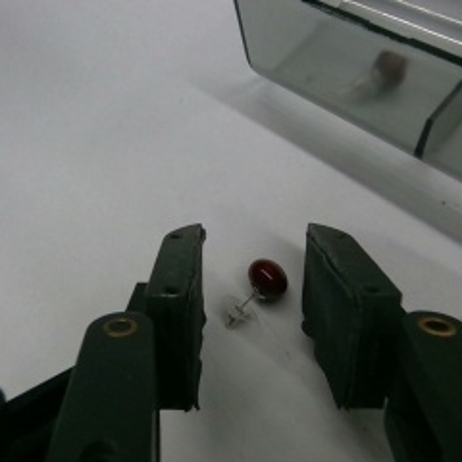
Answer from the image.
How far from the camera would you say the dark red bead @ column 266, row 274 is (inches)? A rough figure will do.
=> 4 inches
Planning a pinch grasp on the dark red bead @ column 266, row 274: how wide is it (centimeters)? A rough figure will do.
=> 1 centimeter
